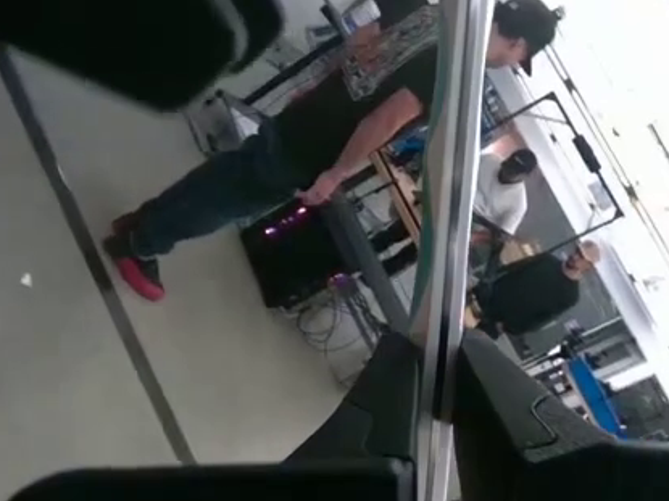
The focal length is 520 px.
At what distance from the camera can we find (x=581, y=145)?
10.514ft

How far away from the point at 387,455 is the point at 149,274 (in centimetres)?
207.5

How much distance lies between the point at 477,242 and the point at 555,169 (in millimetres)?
710

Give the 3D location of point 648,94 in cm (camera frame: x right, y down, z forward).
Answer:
(207.5, -103.5, 329.1)

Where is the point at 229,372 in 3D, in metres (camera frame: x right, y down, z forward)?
(-0.434, 0.514, 2.228)

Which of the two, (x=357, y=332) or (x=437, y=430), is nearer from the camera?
(x=437, y=430)

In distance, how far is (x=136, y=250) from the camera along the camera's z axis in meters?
1.984

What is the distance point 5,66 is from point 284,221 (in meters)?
1.341

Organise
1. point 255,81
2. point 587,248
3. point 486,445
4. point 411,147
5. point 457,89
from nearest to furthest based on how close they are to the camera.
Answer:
point 486,445
point 457,89
point 411,147
point 587,248
point 255,81

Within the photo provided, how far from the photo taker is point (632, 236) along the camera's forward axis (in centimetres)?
355.3

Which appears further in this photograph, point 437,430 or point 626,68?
point 626,68

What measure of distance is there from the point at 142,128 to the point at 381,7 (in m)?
1.309

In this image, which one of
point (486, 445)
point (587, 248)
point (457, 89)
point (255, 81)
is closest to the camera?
point (486, 445)

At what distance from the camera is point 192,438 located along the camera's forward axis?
186.5 centimetres

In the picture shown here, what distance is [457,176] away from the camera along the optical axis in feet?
0.298

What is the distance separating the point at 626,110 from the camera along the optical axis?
3438mm

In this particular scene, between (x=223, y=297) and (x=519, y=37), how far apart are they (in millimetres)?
1656

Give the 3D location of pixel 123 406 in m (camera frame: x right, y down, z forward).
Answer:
(-0.663, 0.495, 1.699)

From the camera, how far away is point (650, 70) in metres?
3.187

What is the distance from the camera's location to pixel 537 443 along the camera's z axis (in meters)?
0.058

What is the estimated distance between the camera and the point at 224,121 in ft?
10.894

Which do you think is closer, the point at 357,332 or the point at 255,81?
the point at 357,332

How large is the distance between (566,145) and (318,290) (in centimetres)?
186.8
